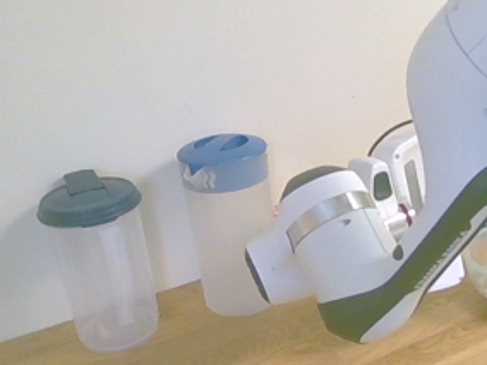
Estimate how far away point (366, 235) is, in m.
0.650
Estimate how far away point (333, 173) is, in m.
0.673
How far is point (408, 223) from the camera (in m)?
0.791
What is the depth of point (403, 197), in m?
0.788
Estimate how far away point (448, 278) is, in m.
0.846
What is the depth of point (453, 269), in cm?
84.7
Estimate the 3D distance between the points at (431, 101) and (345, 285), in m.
0.206
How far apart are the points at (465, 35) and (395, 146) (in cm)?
31.6
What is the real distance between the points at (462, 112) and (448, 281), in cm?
38.5
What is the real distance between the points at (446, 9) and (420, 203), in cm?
34.6
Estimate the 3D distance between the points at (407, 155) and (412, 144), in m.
0.013
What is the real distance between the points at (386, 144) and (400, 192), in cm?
6.1
